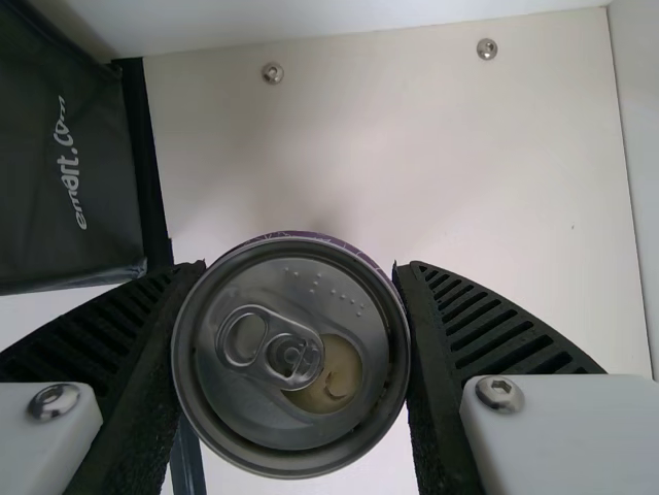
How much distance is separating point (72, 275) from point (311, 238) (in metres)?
0.125

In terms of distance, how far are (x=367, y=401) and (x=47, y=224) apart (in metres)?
0.143

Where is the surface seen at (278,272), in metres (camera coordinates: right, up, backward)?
(-0.012, -0.006, -0.097)

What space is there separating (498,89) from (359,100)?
3.57 inches

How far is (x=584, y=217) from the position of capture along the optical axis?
0.261m

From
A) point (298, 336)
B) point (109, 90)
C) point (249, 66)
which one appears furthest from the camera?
point (249, 66)

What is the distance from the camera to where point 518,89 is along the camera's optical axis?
26.0 centimetres

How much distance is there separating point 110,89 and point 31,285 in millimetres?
140

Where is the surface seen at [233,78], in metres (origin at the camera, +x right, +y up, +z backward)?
(-0.061, 0.105, -0.253)

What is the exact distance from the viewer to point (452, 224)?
0.258 meters

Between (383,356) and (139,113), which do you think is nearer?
(383,356)

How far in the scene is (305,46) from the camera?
254 mm

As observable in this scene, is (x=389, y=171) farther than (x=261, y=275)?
Yes

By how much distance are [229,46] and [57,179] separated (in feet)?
0.454

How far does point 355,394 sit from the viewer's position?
0.093m

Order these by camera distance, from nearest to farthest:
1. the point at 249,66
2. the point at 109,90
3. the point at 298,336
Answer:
1. the point at 298,336
2. the point at 109,90
3. the point at 249,66

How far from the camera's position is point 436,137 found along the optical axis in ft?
0.845

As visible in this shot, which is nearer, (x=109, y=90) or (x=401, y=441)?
(x=109, y=90)

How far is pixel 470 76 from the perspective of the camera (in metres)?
0.259

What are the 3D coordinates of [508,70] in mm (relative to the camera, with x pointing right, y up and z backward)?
(115, 114, -260)

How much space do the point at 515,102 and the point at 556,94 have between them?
0.028m

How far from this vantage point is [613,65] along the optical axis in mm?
265

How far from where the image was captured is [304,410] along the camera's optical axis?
92mm
